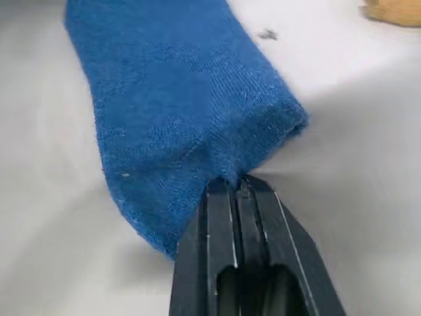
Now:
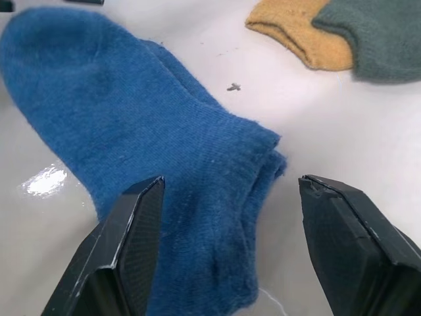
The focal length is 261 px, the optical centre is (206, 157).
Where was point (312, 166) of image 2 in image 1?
[341, 155]
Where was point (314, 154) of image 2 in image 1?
[347, 139]
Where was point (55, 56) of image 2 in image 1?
out of view
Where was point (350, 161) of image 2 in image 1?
[398, 159]
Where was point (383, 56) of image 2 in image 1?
out of view
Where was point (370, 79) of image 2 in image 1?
out of view
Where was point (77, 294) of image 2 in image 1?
on the gripper
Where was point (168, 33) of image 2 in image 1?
out of view
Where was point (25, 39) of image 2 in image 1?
out of view
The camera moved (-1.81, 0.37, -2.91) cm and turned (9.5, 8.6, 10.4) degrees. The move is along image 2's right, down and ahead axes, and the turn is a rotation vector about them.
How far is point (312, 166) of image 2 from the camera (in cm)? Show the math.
Match in image 1: (341, 155)
Lens distortion: small
Without the rotation = (341, 155) rotated by (-9.5, -8.6, -10.4) degrees = (297, 178)
Disparity in x = 297 - 312 = -15 px
Pixels from centre = 297 - 206 = 91 px
Depth = (focal length × move right - pixels from centre × move ahead) / disparity = (261 × (-1.81) - 91 × (-2.91)) / (-15) = (-472.41 - (-264.81)) / (-15) = -207.6 / (-15) = 13.8 cm
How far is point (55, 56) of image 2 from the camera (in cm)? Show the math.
Match in image 1: out of view, so can't triangulate
Depth by eye ≈ 14.5 cm
